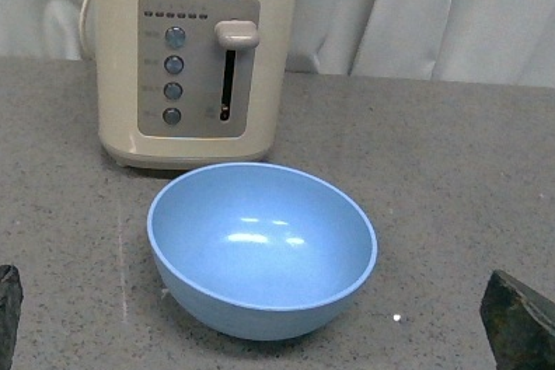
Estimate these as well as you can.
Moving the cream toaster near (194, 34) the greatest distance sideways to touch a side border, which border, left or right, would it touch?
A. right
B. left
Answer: A
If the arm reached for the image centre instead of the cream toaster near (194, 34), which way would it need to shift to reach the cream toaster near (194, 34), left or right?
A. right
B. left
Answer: B
